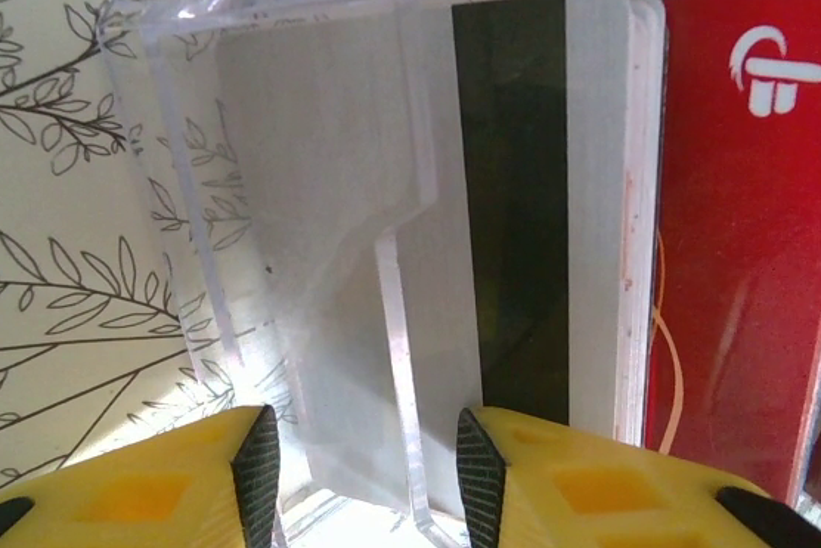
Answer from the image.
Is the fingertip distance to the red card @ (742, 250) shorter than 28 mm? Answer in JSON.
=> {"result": false}
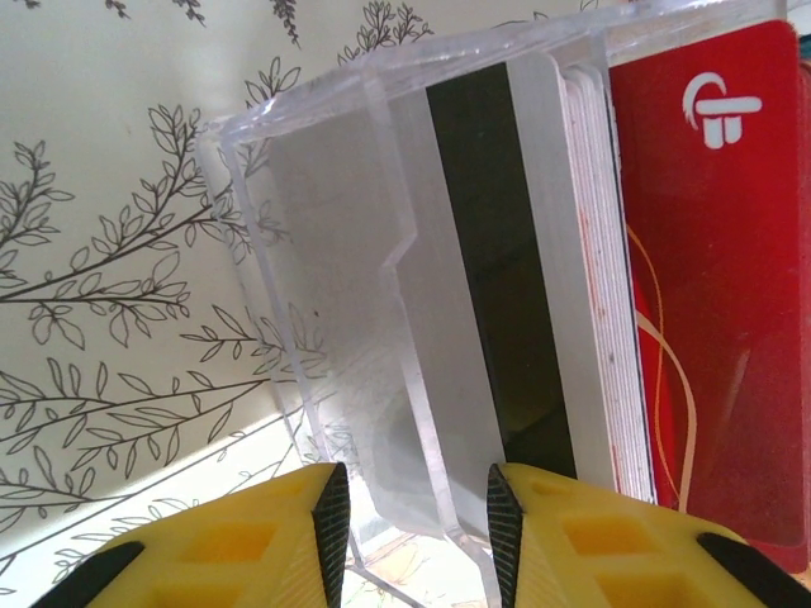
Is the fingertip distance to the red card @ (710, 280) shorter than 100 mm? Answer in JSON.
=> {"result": true}
